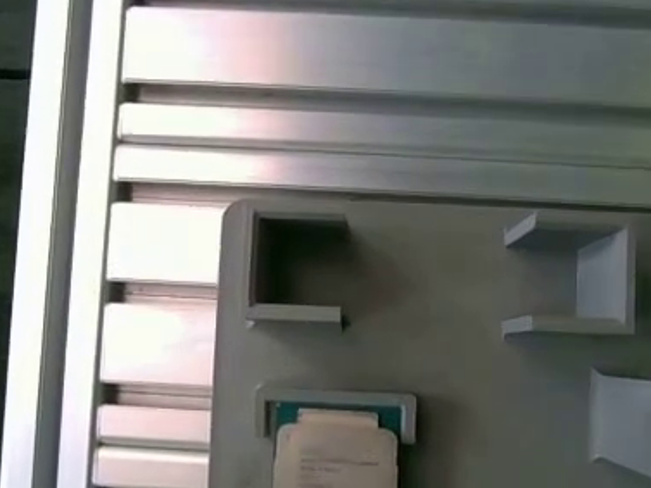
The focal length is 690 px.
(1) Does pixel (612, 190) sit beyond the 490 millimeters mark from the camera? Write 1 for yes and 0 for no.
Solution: 0
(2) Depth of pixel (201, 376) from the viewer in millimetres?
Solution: 262 millimeters
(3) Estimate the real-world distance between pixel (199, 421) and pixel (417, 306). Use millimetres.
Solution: 94 millimeters
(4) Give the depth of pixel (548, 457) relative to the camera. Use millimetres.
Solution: 248 millimeters
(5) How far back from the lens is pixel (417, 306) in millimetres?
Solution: 258 millimeters
